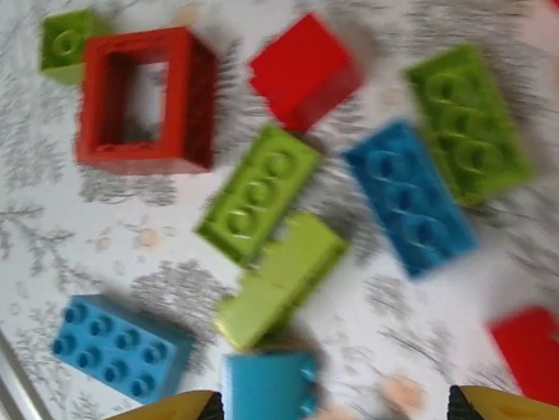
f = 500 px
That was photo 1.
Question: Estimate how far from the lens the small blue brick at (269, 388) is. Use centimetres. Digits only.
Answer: 20.8

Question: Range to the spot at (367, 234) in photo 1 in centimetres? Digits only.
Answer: 22.8

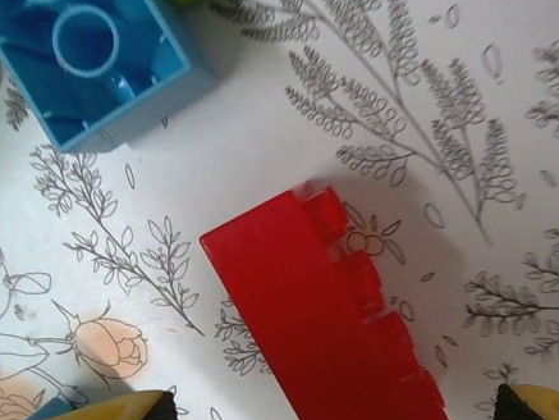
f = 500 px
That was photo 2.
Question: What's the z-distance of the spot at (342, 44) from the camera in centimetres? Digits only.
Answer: 11.2

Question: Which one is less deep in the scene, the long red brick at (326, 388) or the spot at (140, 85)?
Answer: long red brick at (326, 388)

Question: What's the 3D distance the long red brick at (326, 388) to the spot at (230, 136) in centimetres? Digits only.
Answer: 6.1

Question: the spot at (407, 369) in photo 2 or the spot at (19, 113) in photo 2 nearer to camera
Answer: spot at (407, 369) in photo 2

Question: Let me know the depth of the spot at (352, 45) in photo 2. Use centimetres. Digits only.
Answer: 11.2

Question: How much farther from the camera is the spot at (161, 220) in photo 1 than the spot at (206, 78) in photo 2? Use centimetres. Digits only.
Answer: 16.0

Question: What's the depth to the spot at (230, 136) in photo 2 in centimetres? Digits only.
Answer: 11.9

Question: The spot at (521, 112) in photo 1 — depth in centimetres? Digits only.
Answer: 21.2

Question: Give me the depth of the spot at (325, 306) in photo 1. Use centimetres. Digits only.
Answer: 23.0

